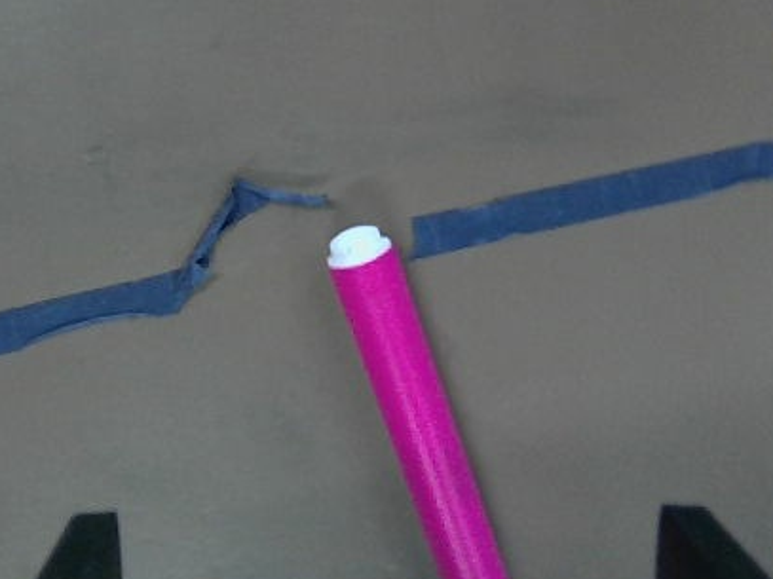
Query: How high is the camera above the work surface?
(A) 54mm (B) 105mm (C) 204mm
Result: C
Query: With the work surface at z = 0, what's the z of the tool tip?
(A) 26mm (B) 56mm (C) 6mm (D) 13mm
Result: B
